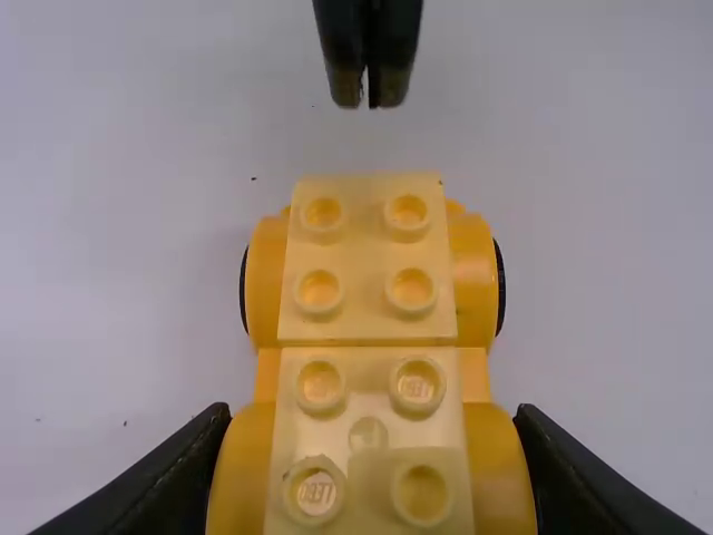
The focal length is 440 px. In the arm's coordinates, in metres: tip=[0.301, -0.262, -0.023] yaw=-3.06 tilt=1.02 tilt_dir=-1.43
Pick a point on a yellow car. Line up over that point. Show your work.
Yellow car: pixel (367, 254)
Going straight down, the gripper lands at: (368, 429)
Gap right in the picture ≈ 0.003 m
Gap up in the picture ≈ 0.027 m
Picture right, in the arm's axes = (cos(yaw), sin(yaw)) = (cos(-3.06), sin(-3.06)) = (-0.997, -0.082)
Picture up, in the arm's axes = (-sin(yaw), cos(yaw)) = (0.082, -0.997)
Move = gap right * picture right + gap up * picture up = 0.003 * (-0.997, -0.082) + 0.027 * (0.082, -0.997) = (-0.001, -0.027) m
Goal = tip + move = (0.301, -0.262) + (-0.001, -0.027) = (0.300, -0.289) m
Length of the move = sqrt((-0.001)^2 + (-0.027)^2) = 0.027 m
Lined up before moving (within 0.02 m)? 0.027 >= 0.02, so no
